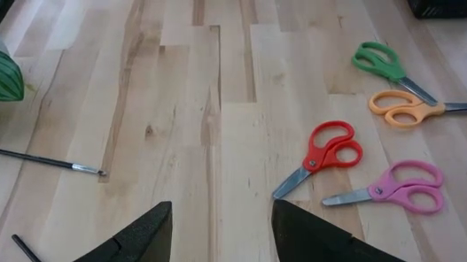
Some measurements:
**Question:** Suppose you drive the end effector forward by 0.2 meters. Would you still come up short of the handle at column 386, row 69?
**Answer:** yep

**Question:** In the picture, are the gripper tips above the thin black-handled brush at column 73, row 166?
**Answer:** nope

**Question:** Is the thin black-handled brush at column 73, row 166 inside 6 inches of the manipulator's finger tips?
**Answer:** nope

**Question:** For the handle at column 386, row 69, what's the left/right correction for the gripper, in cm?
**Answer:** right: 22.2

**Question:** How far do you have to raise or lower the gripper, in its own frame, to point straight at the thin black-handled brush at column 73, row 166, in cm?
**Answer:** down: 5.6

